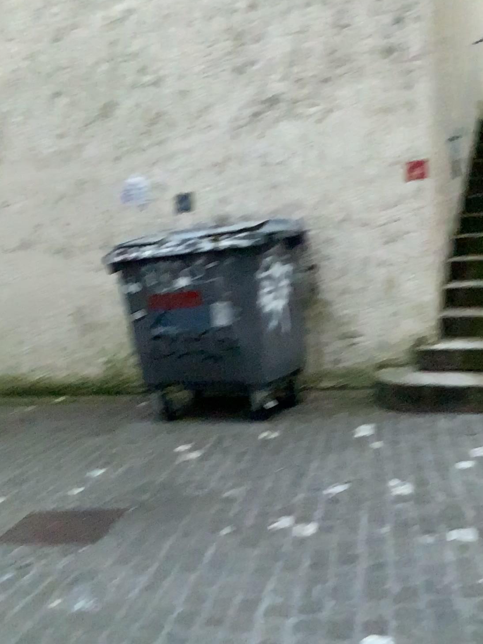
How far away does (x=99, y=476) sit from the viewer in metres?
3.91

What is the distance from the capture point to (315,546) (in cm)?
281

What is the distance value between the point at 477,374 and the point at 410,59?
84.0 inches

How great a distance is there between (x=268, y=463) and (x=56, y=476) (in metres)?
1.22

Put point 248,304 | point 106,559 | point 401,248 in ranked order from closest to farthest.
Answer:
point 106,559
point 248,304
point 401,248

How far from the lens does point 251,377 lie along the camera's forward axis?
458 cm

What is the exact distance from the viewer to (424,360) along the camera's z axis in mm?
4602

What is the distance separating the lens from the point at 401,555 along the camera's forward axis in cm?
266

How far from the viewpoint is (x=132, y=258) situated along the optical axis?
4924 millimetres

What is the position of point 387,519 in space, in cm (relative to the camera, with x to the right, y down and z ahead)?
(62, 84, 296)

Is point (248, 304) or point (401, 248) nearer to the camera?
point (248, 304)

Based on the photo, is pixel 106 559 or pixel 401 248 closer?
pixel 106 559

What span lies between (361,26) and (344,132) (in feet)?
2.35

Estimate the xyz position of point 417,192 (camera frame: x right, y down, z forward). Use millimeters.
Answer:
(1194, -881, 4713)

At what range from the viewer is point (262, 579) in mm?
2616

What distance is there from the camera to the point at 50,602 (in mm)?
2657

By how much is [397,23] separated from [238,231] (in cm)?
177

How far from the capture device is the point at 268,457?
3.90 metres

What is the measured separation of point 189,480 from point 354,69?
3013 mm

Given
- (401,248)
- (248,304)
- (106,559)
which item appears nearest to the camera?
(106,559)

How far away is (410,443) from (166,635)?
1.91 m

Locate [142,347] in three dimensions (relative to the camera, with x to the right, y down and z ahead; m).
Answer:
(-0.70, 0.18, 5.01)
